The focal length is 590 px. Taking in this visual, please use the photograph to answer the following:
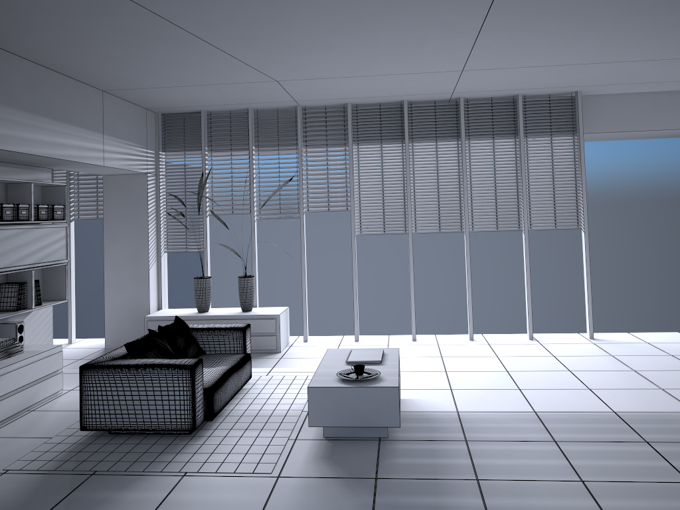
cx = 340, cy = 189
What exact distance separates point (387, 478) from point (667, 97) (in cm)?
625

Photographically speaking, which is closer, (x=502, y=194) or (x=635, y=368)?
(x=635, y=368)

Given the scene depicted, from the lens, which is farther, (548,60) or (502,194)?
(502,194)

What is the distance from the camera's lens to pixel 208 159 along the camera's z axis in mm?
7850

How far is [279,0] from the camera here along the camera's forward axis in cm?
394

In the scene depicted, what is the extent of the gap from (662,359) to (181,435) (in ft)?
15.9

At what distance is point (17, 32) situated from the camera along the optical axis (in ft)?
14.5

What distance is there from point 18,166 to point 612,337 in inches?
276

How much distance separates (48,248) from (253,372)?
2.42 m

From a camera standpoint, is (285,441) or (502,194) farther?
(502,194)

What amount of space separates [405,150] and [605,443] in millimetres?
4247

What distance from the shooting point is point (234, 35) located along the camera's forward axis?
15.3ft

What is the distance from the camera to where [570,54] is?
556cm

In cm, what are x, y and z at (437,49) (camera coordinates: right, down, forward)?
(88, -126, 523)

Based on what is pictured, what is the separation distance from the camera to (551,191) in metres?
7.39

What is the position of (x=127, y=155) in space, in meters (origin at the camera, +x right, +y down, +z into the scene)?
(-2.53, -0.41, 6.99)

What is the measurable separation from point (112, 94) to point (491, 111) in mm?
4602

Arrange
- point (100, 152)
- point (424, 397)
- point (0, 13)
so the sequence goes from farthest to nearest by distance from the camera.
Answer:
1. point (100, 152)
2. point (424, 397)
3. point (0, 13)

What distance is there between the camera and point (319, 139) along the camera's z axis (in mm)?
7907

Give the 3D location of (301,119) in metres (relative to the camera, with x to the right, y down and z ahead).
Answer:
(-0.50, -0.92, 7.68)

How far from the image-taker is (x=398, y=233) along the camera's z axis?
7540 mm

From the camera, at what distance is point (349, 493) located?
337 centimetres

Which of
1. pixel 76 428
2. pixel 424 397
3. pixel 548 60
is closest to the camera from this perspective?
pixel 76 428
